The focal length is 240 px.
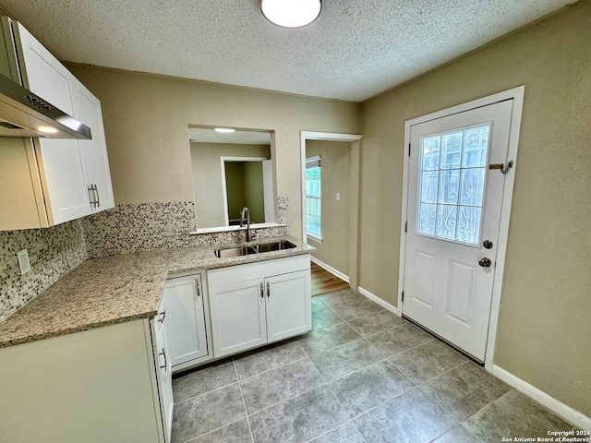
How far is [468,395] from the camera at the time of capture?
64.1 inches

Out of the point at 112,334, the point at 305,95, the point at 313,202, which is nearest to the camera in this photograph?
the point at 112,334

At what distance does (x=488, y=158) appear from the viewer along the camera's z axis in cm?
170

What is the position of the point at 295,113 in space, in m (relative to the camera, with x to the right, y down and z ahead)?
(0.00, -1.14, 2.53)

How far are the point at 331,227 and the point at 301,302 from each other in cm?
189

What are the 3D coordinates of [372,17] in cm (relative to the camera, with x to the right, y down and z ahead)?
(44, -116, 135)

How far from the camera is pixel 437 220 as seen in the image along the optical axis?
2.11 meters

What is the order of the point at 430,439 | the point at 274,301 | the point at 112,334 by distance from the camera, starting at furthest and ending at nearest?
the point at 274,301 → the point at 430,439 → the point at 112,334

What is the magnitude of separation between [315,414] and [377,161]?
7.82ft

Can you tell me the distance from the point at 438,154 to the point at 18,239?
284cm

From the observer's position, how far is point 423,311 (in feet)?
7.59

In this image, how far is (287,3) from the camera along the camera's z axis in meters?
1.15

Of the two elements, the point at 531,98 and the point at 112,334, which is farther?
the point at 531,98

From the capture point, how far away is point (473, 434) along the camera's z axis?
1.38 m

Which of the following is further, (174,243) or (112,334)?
(174,243)

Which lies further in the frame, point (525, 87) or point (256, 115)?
point (256, 115)

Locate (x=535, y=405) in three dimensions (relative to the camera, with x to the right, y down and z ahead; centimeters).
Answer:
(155, 119, 154)

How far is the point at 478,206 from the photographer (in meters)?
1.78

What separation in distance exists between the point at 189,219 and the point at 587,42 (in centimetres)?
287

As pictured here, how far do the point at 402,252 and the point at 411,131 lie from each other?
1.20 metres

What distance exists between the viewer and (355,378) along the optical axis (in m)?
1.79

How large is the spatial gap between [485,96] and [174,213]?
2.64 meters

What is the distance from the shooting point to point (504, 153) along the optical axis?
5.29 ft
